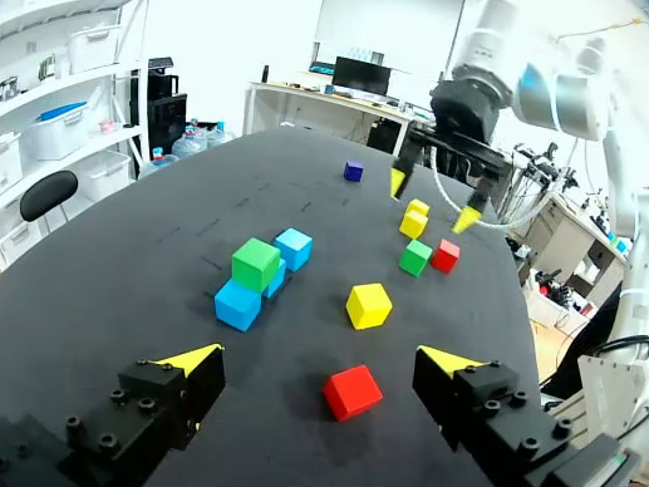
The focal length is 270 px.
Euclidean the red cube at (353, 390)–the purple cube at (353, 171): 16.7 inches.
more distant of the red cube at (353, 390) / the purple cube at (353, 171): The purple cube.
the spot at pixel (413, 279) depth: 12.5 inches.
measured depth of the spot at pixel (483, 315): 11.3 inches.
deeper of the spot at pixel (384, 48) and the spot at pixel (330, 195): The spot at pixel (384, 48).
